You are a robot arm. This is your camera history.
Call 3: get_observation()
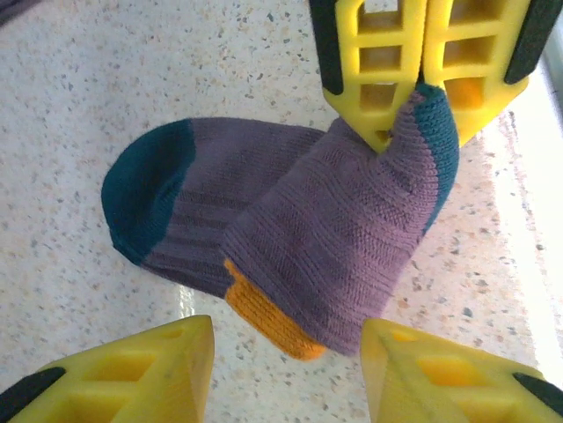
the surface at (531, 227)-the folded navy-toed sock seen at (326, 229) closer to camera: folded navy-toed sock seen at (326, 229)
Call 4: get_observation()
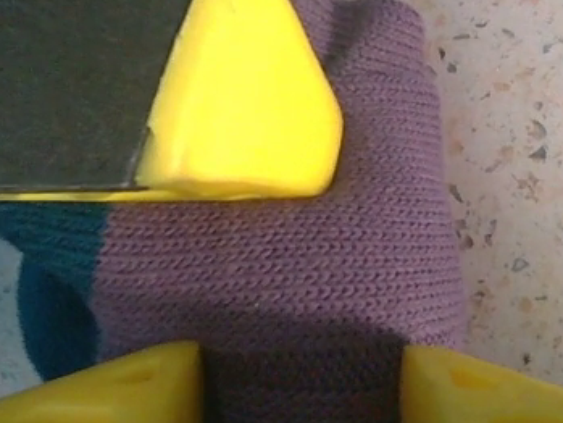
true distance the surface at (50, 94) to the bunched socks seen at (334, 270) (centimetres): 4.7
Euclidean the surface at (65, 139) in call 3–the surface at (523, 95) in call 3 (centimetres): 24.0
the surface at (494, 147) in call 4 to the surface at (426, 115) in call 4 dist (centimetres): 1.6
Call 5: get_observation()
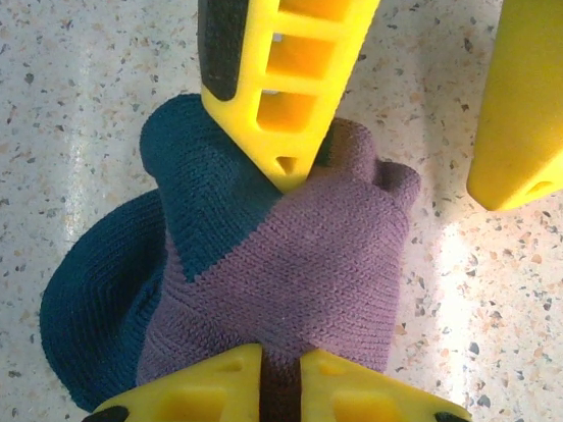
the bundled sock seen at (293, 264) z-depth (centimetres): 8.4
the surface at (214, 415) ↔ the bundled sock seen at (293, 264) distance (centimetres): 3.3
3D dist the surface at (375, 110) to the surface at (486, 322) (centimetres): 8.0
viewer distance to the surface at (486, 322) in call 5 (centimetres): 12.9
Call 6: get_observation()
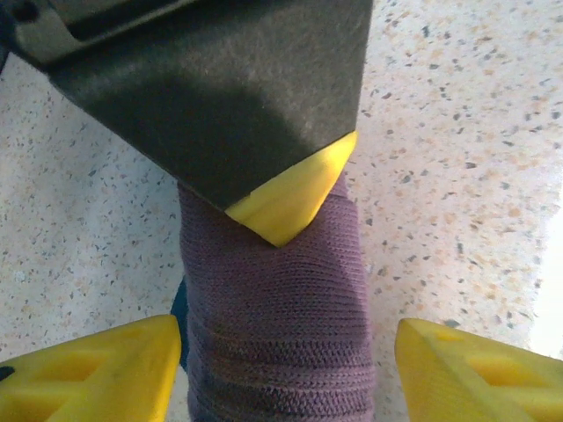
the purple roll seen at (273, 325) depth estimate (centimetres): 8.9
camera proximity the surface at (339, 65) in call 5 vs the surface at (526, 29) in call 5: surface at (339, 65) in call 5
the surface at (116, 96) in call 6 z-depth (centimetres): 5.1
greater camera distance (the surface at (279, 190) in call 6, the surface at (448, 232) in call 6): surface at (448, 232) in call 6
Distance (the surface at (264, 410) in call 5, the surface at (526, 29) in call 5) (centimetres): 11.7
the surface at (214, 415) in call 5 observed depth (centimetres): 6.9
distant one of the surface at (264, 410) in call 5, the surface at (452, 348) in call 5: surface at (452, 348) in call 5
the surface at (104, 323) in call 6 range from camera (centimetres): 17.1
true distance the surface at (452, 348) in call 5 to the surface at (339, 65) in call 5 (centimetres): 10.2
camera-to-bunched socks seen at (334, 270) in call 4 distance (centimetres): 9.2
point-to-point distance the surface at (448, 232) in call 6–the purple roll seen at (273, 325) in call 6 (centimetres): 8.3
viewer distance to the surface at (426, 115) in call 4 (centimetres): 10.9
